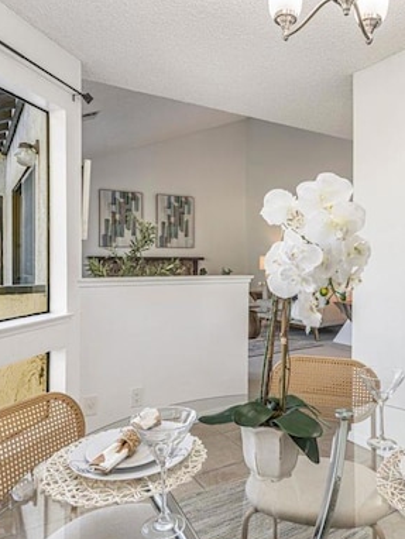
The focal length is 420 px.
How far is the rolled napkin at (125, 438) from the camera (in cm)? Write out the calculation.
Endpoints: (158, 409), (99, 471)
Real span ≈ 20.3 cm
Span in pixels = √((158 - 99)² + (471 - 409)²) = 86 px
Distance = focal length × real span / span in pixels = 420 × 20.3 / 86 = 99.1 cm
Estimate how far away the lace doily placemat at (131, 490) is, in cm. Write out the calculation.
Endpoints: (35, 477), (200, 470)
Real span ≈ 38.4 cm
Span in pixels = √((200 - 35)² + (477 - 470)²) = 165 px
Distance = focal length × real span / span in pixels = 420 × 38.4 / 165 = 97.7 cm
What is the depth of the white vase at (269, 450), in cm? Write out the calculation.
Endpoints: (242, 452), (299, 452)
Real span ≈ 12.1 cm
Span in pixels = 299 - 242 = 57 px
Distance = focal length × real span / span in pixels = 420 × 12.1 / 57 = 89.2 cm
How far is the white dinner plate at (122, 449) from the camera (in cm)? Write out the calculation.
Endpoints: (85, 458), (146, 446)
Real span ≈ 16.0 cm
Span in pixels = √((146 - 85)² + (458 - 446)²) = 62 px
Distance = focal length × real span / span in pixels = 420 × 16.0 / 62 = 108.4 cm
